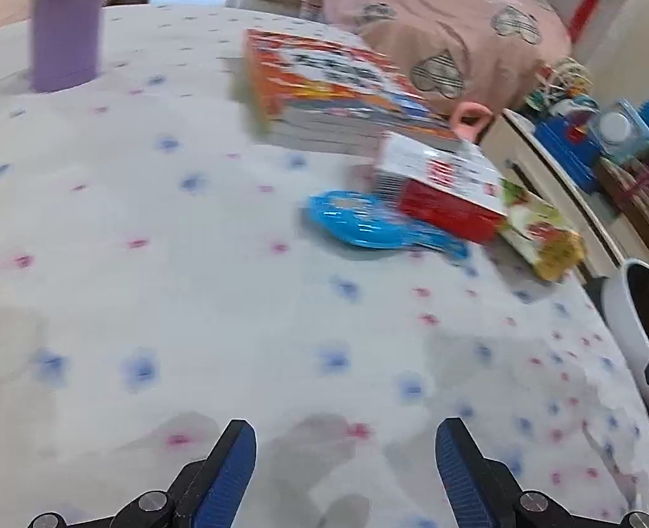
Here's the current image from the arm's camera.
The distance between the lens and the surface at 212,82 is 11.6 inches.
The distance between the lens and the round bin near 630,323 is 9.2 inches.
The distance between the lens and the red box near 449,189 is 9.0 inches.
